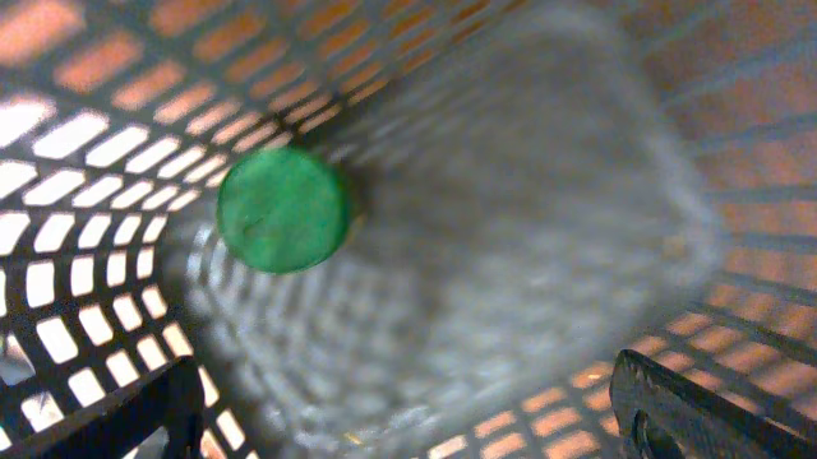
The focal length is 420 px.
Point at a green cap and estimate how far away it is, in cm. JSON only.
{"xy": [285, 205], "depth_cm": 21.1}
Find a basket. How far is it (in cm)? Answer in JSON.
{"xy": [157, 87], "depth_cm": 16.3}
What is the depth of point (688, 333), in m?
0.262
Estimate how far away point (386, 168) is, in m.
0.293
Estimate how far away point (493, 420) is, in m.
0.294
